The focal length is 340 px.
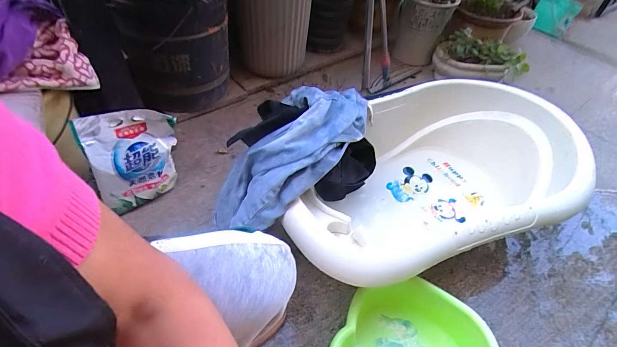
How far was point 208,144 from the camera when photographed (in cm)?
111.8

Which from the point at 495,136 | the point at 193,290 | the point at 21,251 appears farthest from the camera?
the point at 495,136

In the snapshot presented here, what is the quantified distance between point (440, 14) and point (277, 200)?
124.8cm

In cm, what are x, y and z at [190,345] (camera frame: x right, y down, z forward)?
(-9.2, 13.5, 26.5)

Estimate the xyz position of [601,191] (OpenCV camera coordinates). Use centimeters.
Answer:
(96.2, 5.9, 111.0)

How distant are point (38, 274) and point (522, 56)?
1.72m

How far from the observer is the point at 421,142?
112.3 centimetres

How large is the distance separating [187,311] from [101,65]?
769mm

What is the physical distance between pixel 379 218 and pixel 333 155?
34.9 centimetres

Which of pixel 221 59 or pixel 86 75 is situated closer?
pixel 86 75

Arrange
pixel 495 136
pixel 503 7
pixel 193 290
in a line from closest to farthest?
pixel 193 290 → pixel 495 136 → pixel 503 7

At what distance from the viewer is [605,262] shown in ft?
3.04

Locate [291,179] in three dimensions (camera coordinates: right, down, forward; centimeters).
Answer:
(-3.2, 1.1, 64.6)

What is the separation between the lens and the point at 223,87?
1.19 meters

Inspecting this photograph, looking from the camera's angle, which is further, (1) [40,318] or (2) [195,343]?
(2) [195,343]

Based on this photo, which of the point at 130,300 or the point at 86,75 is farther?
the point at 86,75

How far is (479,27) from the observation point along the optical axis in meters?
1.48

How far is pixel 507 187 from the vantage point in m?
0.99

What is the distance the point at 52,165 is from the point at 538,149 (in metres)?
1.11

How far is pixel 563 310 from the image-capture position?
0.82 meters

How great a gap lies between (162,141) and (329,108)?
19.08 inches

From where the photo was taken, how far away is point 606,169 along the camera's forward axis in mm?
1196

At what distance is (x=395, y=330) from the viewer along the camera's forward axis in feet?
2.44
